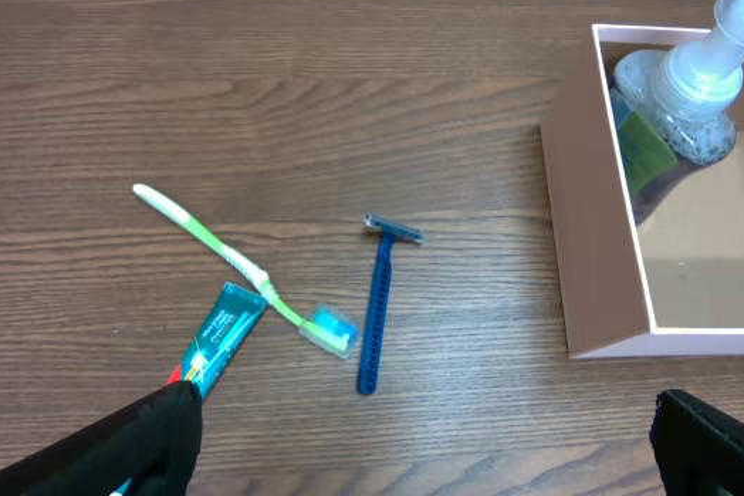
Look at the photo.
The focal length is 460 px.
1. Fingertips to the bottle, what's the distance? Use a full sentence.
The gap between the jaw tips and the bottle is about 23.6 cm.
